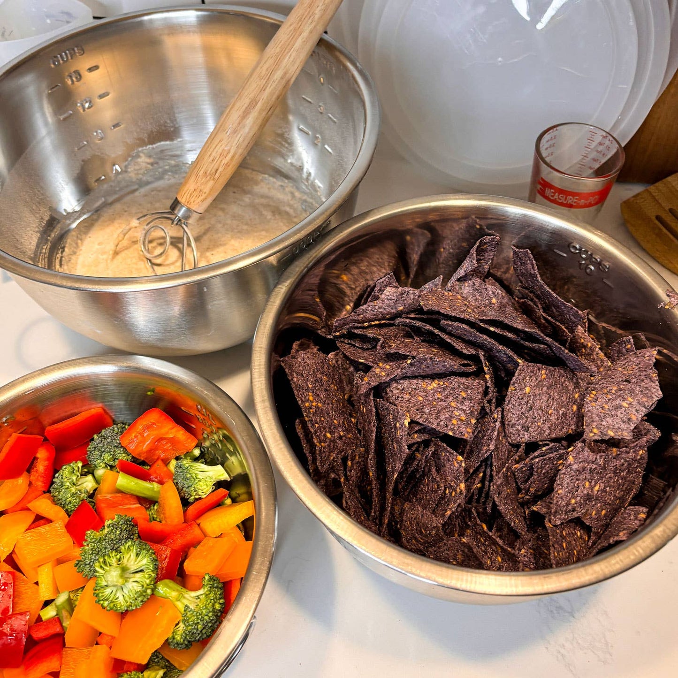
- From where this photo was taken, how far away is the chopped orange bell pepper near column 145, row 630?
- roughly 0.413m
- what depth is the chip with visible seeds near column 440, row 402 at
- roughly 0.450m
- Determine whether the small measuring cup near column 575, row 169 is positioned at a distance of less than 1m from the camera.
- yes
- Checking: how far is the chopped red bell pepper near column 156, row 437 from my camera right now?
- roughly 0.483m
- how far the chopped red bell pepper near column 156, row 437 from the chip with visible seeds near column 440, row 402
- roughly 0.154m
- The broccoli floret near column 125, row 576 is how far from the camera?
- roughly 0.415m
